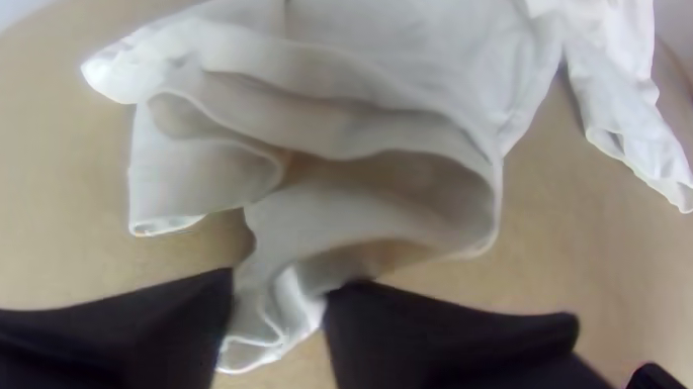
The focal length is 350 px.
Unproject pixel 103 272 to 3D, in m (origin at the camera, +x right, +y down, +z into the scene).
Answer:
(-0.100, 0.034, 0.119)

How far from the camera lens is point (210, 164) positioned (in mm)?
133

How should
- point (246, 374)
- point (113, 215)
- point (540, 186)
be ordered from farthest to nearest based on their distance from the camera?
point (540, 186) → point (113, 215) → point (246, 374)

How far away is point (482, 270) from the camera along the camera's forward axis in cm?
14.4

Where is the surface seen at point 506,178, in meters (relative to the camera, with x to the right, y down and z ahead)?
(0.085, -0.008, 0.171)

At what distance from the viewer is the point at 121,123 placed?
16.0 cm

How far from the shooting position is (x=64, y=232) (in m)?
0.123

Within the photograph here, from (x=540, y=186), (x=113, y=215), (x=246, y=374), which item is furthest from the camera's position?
(x=540, y=186)

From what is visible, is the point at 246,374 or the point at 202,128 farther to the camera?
the point at 202,128

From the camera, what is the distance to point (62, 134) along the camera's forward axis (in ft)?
0.494

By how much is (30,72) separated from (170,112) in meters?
0.182

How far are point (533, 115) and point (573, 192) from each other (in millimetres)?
57

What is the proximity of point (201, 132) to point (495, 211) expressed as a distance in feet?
0.456

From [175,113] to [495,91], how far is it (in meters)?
0.182

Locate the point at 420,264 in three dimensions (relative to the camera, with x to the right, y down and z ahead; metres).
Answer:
(0.032, 0.029, 0.146)

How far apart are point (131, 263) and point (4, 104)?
0.617ft

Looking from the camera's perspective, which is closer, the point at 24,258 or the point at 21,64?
the point at 24,258

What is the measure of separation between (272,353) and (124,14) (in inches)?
11.13

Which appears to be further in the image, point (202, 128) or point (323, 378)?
point (202, 128)

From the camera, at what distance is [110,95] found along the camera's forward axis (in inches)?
6.57

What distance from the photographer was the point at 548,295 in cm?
14.0

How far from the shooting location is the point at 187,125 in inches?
5.28

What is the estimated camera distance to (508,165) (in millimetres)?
176
